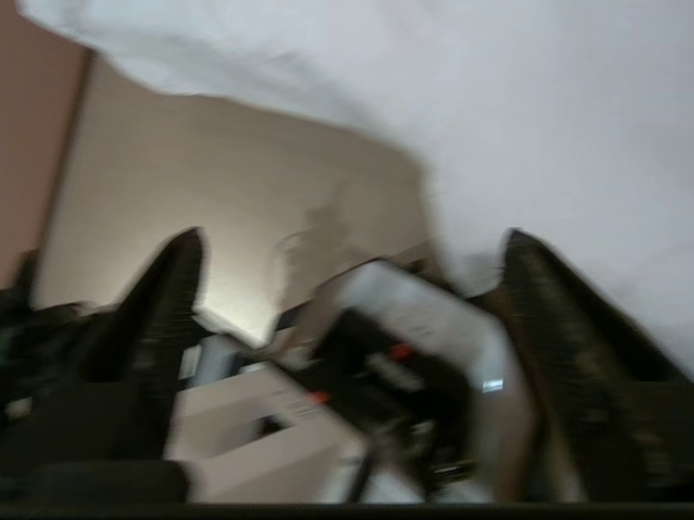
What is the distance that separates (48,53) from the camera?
180.8cm

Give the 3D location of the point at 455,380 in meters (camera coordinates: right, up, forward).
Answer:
(0.171, -0.192, 0.755)

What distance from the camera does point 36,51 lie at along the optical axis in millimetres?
1774

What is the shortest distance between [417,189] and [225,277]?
711mm

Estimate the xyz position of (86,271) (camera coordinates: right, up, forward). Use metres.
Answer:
(-1.167, -0.053, 2.016)

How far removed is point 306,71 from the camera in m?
0.511

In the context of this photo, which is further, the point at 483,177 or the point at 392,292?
the point at 392,292

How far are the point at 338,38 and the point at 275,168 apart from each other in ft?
2.861

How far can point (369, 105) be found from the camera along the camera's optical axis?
476 mm

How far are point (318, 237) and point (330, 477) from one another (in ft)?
2.530

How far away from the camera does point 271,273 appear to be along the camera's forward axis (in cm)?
135.2

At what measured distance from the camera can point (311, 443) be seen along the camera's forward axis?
0.511m

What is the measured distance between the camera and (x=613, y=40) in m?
0.305

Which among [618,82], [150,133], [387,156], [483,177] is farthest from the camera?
[150,133]

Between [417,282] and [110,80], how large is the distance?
1.671m

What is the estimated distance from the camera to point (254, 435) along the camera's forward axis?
1.796 ft

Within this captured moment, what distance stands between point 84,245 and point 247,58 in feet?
5.854

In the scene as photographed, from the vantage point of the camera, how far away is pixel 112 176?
1.854 meters

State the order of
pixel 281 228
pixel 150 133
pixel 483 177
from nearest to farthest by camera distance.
pixel 483 177, pixel 281 228, pixel 150 133

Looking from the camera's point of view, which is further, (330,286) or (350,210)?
(350,210)

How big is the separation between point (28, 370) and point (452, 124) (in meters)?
0.611

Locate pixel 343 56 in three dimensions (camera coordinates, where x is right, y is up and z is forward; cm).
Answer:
(-0.4, 20.5, 47.2)
